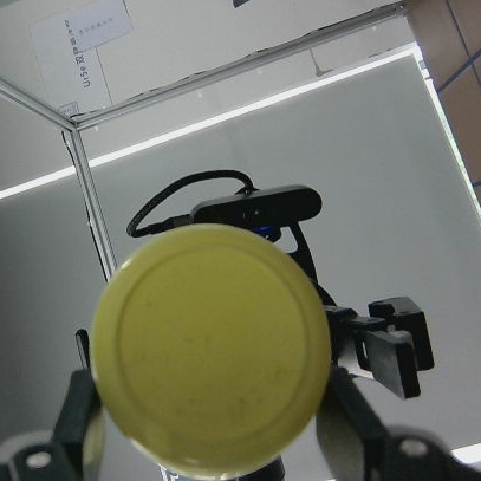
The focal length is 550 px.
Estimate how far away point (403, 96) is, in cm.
236.2
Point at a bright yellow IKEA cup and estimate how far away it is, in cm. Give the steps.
Pixel: (209, 345)
Opposite edges: (122, 264), (298, 433)
Apparent span = sqrt((298 - 122)^2 + (433 - 264)^2) = 244 px
Real span: about 5.9 cm
Depth = focal length * real span / apparent span = 550 * 5.9 / 244 = 13.3 cm
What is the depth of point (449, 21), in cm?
115.5
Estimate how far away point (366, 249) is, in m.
2.348
